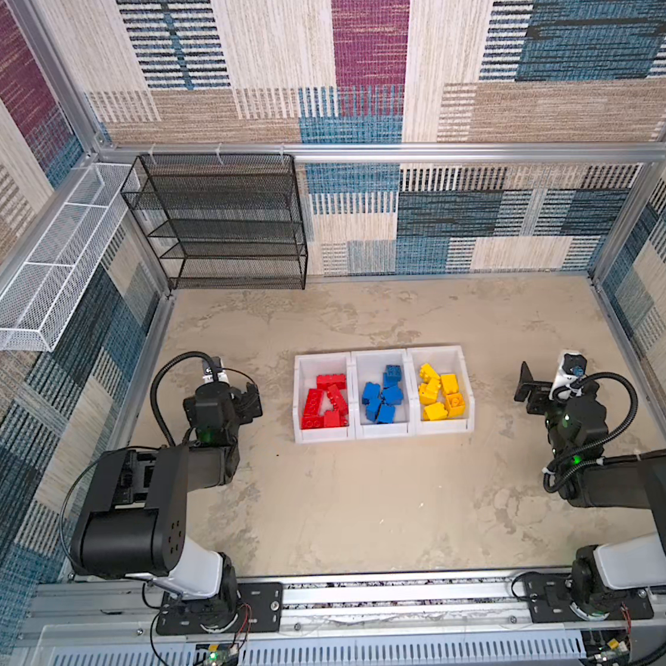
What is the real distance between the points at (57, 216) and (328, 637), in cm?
84.8
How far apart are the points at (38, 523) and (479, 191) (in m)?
1.106
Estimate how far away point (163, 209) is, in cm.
104.5
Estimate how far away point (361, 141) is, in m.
0.962
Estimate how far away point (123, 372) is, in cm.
106.1
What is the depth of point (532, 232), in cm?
116.6
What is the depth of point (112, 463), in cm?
49.4
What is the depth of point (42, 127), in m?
0.811
